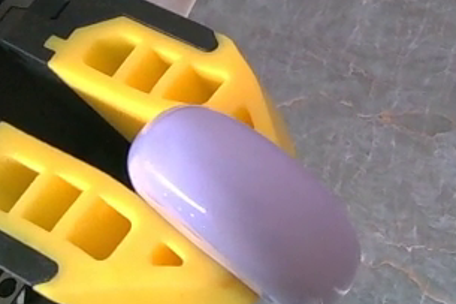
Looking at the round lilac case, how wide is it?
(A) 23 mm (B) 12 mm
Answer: (A)
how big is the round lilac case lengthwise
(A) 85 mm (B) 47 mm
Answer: (B)
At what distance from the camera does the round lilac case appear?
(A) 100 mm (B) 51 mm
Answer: (A)
